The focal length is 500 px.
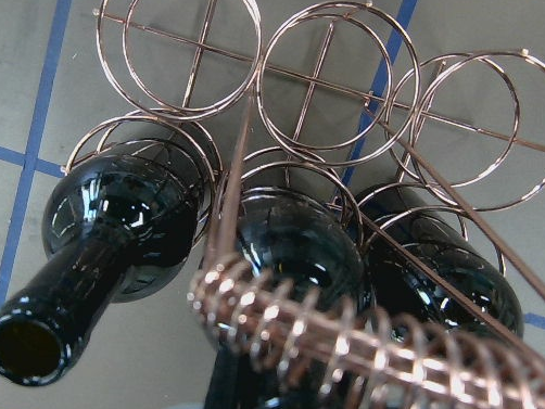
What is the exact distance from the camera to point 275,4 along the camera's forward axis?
0.356 meters

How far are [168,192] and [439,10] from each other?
9.90 inches

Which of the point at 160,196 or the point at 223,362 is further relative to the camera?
the point at 160,196

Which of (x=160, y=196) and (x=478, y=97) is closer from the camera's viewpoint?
(x=160, y=196)

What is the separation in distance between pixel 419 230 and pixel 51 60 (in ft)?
0.937

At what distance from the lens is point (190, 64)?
0.366 metres

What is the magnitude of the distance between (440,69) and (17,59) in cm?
31.2

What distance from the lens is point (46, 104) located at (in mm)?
373

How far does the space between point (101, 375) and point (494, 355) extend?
15.70 inches

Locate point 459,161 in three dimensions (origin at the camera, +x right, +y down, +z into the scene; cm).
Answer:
(14.3, -3.3, 38.9)

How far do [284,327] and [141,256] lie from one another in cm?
10.9

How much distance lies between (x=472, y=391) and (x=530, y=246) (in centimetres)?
35.9

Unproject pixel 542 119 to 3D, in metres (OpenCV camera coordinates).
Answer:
(0.202, -0.064, 0.382)

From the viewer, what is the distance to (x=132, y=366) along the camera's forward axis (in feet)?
1.429

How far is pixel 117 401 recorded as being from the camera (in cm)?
44.5

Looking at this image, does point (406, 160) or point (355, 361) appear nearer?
point (355, 361)

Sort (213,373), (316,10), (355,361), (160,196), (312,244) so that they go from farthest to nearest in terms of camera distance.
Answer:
(316,10), (160,196), (312,244), (213,373), (355,361)

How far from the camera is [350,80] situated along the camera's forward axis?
1.221 ft

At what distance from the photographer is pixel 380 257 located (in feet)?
0.938

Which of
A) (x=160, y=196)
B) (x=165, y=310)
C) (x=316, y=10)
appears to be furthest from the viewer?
(x=165, y=310)

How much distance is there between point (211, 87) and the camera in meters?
0.370

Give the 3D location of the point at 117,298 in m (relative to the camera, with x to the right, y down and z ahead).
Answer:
(-0.065, 0.039, 0.208)

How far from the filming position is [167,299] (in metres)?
0.419
